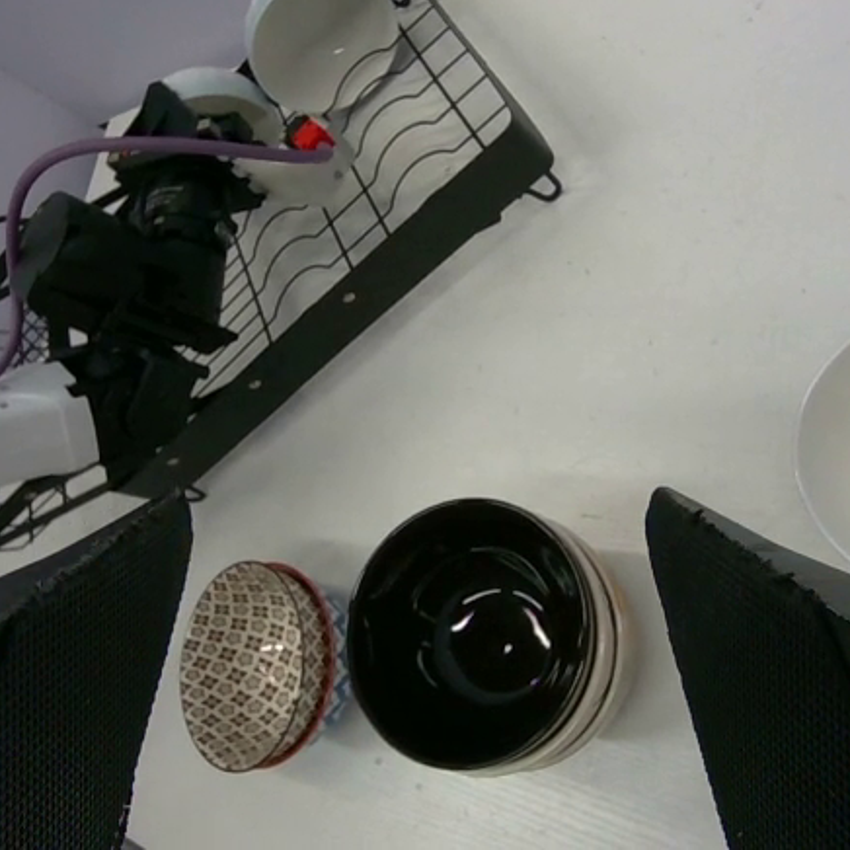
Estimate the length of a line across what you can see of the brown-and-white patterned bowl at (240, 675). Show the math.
Physical size ≈ 11.6 cm
Edge pixels: (241, 564), (241, 771)
Size in pixels = 771 - 564 = 207 px
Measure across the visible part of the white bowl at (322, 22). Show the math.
Physical size ≈ 11.7 cm
Edge pixels: (246, 35), (396, 35)
Size in pixels = 396 - 246 = 150 px
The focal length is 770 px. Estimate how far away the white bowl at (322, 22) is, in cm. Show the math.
Distance = focal length * physical size / size in pixels = 770 * 11.7 / 150 = 60.1 cm
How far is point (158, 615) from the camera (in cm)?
12.8
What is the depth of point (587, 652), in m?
0.303
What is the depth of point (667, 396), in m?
0.411
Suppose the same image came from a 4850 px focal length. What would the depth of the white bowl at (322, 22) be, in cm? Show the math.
Distance = focal length * physical size / size in pixels = 4850 * 11.7 / 150 = 378.3 cm
